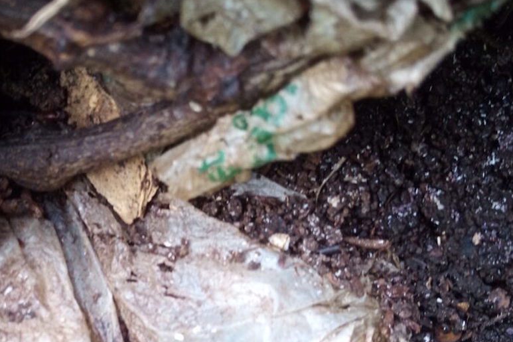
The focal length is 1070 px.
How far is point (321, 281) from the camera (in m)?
0.29
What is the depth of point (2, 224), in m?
0.29
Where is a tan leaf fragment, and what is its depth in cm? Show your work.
Location: (109, 176)
Edge pixels: (73, 68), (139, 216)
Size in the image = √((139 − 73)² + (216 − 68)²) = 162 px
Actual size ≈ 4.3 cm
Depth = focal length × actual size ÷ size in the image = 1070 × 4.3 ÷ 162 = 28.4 cm
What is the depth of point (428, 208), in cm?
28.9
